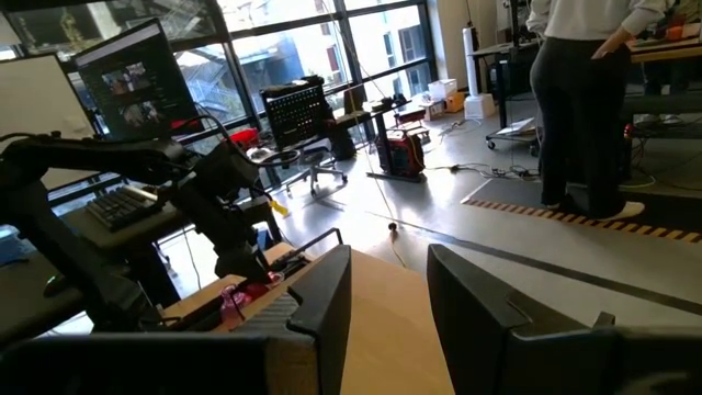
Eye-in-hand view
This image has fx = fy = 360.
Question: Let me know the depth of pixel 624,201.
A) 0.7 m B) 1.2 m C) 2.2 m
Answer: C

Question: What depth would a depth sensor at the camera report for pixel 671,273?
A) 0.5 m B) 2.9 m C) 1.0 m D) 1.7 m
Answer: D

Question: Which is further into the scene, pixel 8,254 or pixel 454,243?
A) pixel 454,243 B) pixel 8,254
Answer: A

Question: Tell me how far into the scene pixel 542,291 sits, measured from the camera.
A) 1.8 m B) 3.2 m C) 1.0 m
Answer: A

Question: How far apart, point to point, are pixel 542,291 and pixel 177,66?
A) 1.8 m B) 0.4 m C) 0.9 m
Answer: A

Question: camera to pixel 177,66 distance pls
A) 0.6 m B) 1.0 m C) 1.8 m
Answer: B

